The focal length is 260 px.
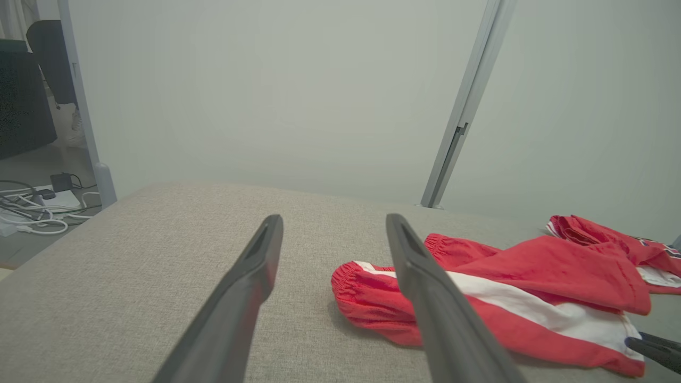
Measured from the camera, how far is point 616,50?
64.4 cm

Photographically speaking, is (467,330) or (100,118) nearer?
(467,330)

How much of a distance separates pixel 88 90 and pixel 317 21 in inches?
24.62

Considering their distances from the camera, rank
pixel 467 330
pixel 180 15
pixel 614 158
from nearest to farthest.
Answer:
pixel 467 330, pixel 180 15, pixel 614 158

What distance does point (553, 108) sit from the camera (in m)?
0.714

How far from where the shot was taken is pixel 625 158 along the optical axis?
76.2cm

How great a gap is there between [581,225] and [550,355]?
0.325m

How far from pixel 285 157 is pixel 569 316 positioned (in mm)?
671

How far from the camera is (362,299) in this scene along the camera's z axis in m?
0.216

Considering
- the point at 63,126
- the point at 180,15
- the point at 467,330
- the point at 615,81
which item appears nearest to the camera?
the point at 467,330

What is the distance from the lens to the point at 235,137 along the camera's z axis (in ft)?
2.388

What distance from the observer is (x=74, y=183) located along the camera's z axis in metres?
1.090

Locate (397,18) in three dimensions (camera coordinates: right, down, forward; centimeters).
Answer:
(13.8, -40.0, 61.6)

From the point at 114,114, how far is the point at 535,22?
3.672 ft

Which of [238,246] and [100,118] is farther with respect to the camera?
[100,118]

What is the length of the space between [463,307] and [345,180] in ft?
2.399

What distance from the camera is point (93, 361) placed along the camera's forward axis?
181mm

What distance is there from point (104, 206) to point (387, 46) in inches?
38.39

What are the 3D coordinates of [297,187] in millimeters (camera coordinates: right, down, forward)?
(-128, 3, 796)

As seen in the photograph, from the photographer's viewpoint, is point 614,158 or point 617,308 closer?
point 617,308

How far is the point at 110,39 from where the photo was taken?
23.95 inches

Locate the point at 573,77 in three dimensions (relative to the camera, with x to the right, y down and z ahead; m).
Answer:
(0.627, -0.294, 0.678)

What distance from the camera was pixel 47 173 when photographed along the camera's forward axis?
1.190 metres
